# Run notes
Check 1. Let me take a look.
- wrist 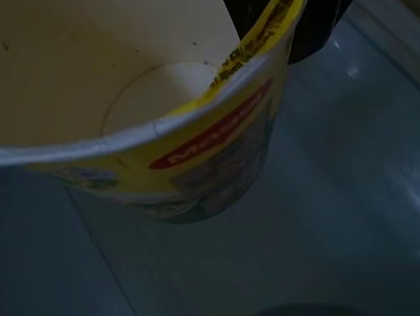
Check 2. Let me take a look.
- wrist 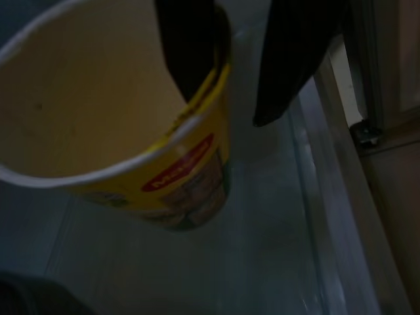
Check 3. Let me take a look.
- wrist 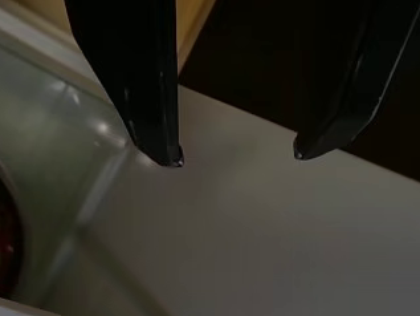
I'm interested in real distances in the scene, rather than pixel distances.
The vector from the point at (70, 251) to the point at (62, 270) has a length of 1.9 centimeters.
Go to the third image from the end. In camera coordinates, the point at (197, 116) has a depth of 5.7 centimeters.
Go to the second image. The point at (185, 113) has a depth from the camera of 6.5 centimeters.
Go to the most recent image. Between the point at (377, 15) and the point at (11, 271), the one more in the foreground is the point at (377, 15).
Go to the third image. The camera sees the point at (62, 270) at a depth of 46.3 centimeters.
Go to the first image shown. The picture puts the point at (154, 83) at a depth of 15.1 centimeters.
